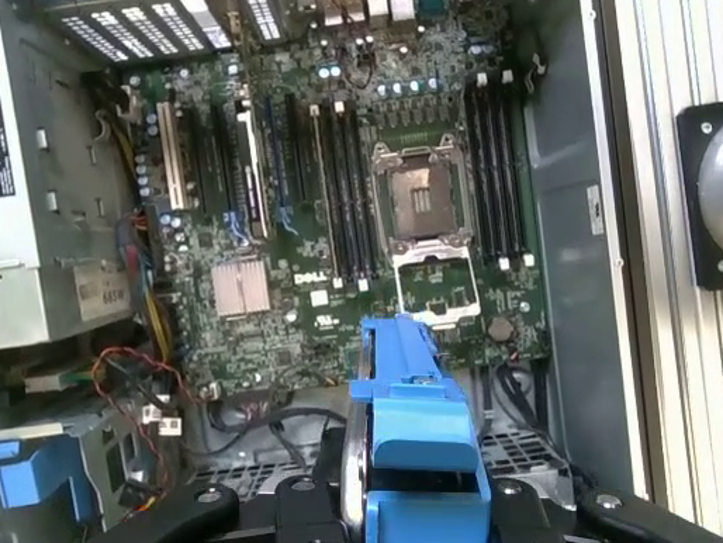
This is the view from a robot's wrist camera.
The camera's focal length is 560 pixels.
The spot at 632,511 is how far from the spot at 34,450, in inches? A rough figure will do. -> About 14 inches.
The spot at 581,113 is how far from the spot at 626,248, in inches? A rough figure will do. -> About 4 inches.
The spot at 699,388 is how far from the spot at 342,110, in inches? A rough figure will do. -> About 16 inches.
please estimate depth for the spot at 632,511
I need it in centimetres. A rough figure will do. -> I'd say 11 centimetres.
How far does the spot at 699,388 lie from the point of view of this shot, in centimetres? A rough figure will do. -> 50 centimetres or so.
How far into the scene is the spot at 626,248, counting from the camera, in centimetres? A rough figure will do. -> Close to 33 centimetres.
